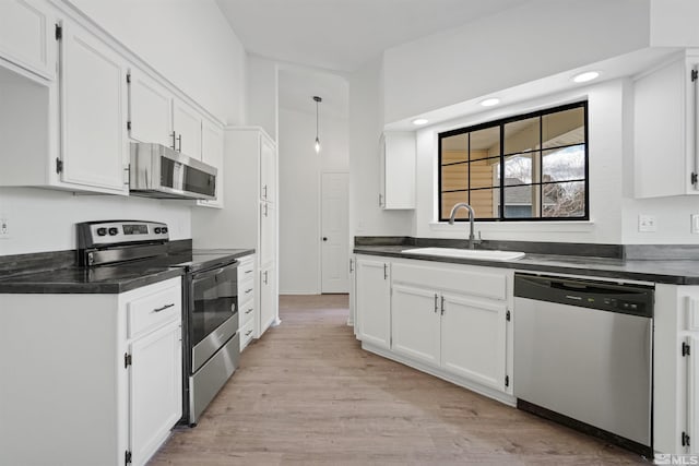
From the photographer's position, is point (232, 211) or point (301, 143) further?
point (301, 143)

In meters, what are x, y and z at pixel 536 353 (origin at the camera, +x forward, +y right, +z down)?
(2.06, 1.10, 0.71)

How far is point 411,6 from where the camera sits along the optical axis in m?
2.86

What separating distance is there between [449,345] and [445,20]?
8.61 ft

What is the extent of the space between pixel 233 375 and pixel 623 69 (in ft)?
11.2

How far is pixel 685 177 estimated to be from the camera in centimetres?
204

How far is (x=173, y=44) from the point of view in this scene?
103 inches

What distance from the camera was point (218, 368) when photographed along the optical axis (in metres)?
2.36

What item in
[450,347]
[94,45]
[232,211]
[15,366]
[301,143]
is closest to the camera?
[15,366]

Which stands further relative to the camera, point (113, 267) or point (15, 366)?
point (113, 267)

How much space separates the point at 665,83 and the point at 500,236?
1411 millimetres

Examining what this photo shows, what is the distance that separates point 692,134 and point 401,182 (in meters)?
2.13

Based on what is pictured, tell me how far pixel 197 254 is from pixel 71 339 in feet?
4.53

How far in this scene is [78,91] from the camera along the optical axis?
1.61 meters

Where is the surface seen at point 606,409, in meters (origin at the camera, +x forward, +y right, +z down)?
(1.80, 1.32, 0.91)

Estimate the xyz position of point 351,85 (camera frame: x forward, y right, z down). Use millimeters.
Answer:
(4211, 20, -1776)

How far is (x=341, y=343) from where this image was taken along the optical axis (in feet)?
11.3

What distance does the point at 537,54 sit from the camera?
2430 mm

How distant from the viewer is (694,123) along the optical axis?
2.01m

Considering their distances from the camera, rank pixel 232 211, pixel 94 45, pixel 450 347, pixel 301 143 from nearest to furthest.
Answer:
1. pixel 94 45
2. pixel 450 347
3. pixel 232 211
4. pixel 301 143

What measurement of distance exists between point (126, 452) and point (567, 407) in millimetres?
2189

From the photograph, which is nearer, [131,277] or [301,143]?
[131,277]

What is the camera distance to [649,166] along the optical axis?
222 cm
